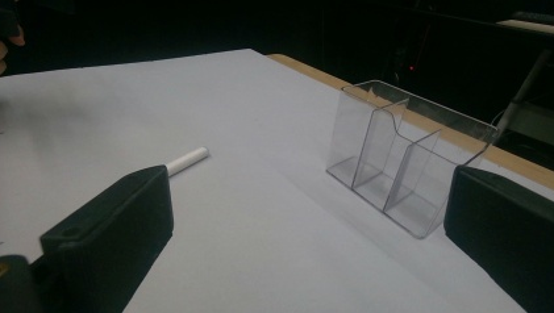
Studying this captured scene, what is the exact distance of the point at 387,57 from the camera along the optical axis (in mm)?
1644

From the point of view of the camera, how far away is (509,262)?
2.82 inches

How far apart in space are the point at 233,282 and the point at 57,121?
33.7cm

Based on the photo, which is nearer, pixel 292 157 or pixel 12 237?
pixel 12 237

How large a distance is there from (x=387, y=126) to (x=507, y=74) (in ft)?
5.264

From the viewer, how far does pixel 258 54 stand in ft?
2.336

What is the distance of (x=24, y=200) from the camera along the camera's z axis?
260mm

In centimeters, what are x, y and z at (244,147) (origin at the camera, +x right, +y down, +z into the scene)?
(-4.2, -1.1, 36.4)

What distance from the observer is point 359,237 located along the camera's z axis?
0.259 m

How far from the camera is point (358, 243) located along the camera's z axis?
25.3 cm

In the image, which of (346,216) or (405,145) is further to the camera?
(346,216)

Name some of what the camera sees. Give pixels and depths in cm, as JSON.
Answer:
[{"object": "marker", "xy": [186, 159], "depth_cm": 31.4}]

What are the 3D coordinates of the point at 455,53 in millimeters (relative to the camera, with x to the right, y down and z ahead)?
(1048, -605, 1660)

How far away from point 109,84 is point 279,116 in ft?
0.985

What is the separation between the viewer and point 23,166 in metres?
0.298

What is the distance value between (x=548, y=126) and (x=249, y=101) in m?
1.534

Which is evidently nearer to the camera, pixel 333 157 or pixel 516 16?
pixel 333 157

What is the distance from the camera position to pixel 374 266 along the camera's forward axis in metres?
0.235
